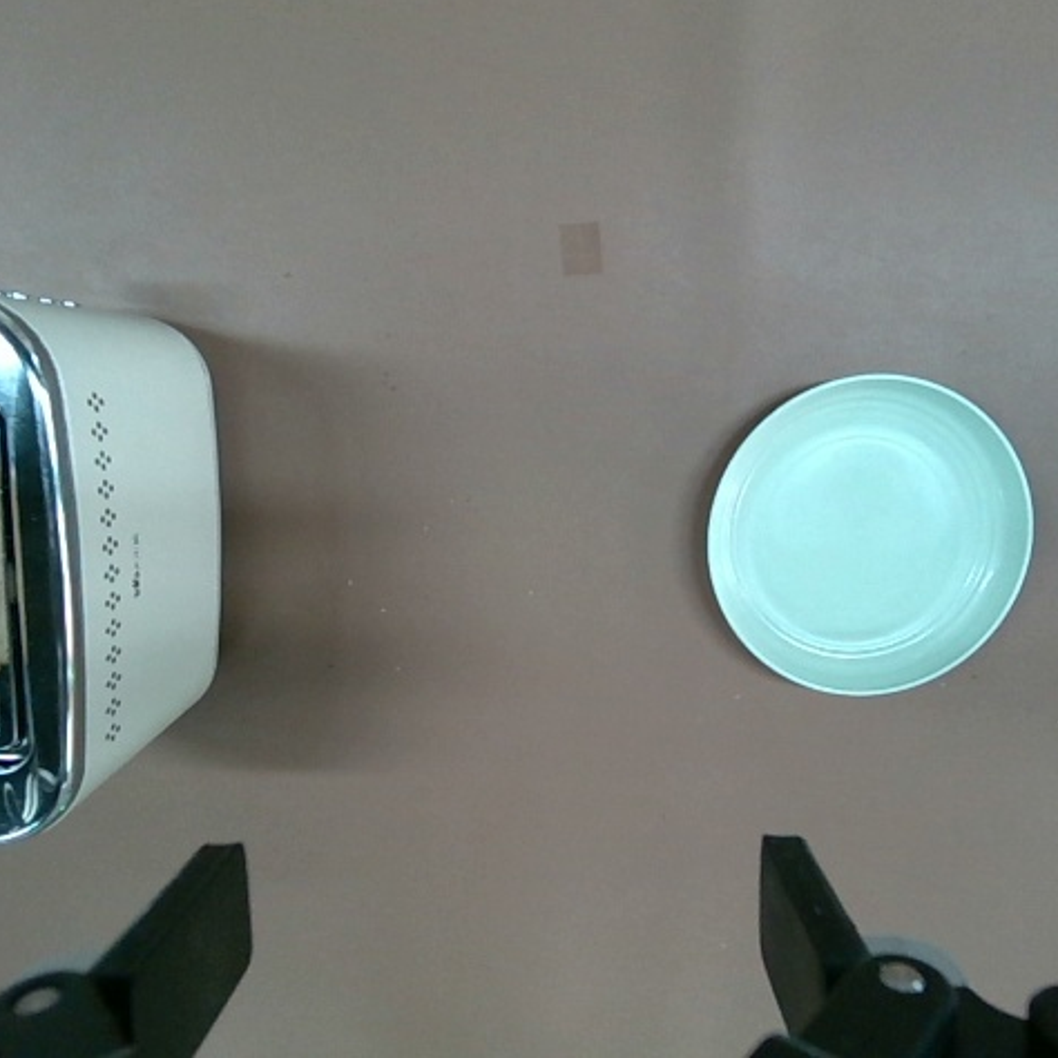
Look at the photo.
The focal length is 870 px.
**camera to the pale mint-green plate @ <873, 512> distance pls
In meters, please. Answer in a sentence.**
Measured from the camera, the pale mint-green plate @ <873, 512> is 0.539 m away.

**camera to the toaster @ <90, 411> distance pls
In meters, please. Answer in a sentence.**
Measured from the camera, the toaster @ <90, 411> is 0.382 m away.

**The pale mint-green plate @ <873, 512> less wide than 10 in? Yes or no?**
yes

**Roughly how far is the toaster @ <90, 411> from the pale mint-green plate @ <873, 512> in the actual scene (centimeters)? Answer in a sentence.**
Measured in 3D, the distance from the toaster @ <90, 411> to the pale mint-green plate @ <873, 512> is 43.5 cm.

